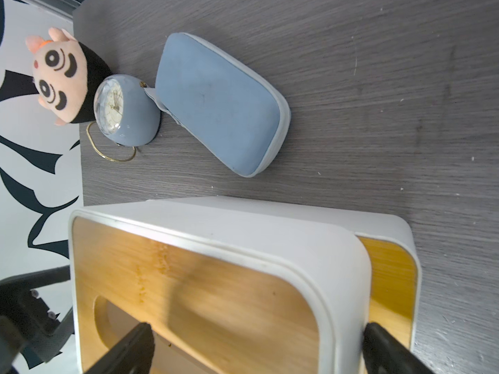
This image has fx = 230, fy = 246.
After swapping the positions of the blue-grey soft pouch and the plush doll in an editor, which side of the blue-grey soft pouch is the plush doll on, right or left?
right

At a constant speed, which of the blue-grey soft pouch or the plush doll would the camera reach sooner if heading straight for it?
the blue-grey soft pouch

Looking from the camera, where would a wedge on the plush doll stop it from drifting sideways into the blue-grey soft pouch, right or left?
right

In 'the plush doll is ___ the camera than the blue-grey soft pouch', which phrase, closer to or farther from, would make the sentence wrong?
closer to

